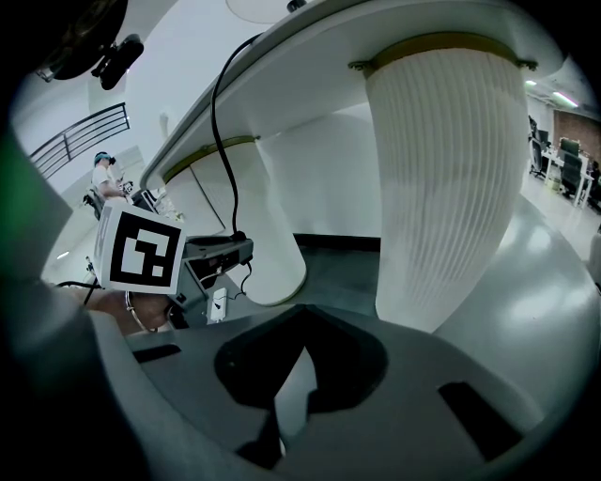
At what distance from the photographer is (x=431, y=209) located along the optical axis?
15.7 cm

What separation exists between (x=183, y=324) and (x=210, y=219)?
0.373m

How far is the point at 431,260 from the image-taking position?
190mm

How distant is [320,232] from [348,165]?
435 mm

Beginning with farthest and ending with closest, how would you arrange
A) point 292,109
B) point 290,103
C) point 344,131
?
point 344,131
point 292,109
point 290,103

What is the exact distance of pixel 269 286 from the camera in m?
0.618

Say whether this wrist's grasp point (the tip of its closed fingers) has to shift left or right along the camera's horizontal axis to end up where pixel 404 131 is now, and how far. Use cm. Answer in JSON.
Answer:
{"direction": "right", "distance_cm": 14.0}

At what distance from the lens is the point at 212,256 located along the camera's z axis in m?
0.146

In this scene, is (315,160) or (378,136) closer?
(378,136)

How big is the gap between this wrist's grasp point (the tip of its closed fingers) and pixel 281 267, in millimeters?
528

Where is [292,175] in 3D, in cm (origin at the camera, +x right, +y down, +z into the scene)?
(-6.8, -32.9, 73.4)

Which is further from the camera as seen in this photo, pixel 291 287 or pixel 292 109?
pixel 291 287

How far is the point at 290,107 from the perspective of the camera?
0.286 meters

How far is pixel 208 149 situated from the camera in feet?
1.068

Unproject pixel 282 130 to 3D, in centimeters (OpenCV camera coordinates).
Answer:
(-10.3, -47.9, 55.2)

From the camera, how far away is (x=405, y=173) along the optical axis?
17.8cm

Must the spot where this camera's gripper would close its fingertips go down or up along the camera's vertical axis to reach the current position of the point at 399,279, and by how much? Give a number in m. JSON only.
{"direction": "down", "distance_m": 0.046}

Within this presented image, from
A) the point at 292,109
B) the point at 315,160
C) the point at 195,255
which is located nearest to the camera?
the point at 195,255

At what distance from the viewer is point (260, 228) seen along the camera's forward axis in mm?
509

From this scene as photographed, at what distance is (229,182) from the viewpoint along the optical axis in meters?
0.391

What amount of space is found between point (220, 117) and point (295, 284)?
0.703 meters

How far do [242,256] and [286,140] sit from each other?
0.661 metres

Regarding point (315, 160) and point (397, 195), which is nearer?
point (397, 195)

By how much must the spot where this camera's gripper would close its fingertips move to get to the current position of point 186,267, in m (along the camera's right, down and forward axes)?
(-0.105, -0.023, 0.003)

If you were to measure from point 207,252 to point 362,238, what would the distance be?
0.760 m

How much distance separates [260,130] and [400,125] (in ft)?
1.477

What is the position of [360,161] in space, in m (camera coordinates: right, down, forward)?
(0.237, -0.322, 0.549)
